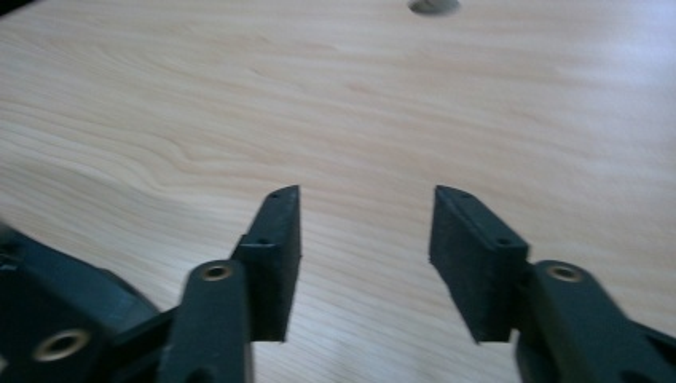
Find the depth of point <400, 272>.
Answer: About 16.3cm.
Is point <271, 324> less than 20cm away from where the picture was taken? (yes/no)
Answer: Yes.
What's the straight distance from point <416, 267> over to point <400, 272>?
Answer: About 0.8cm.
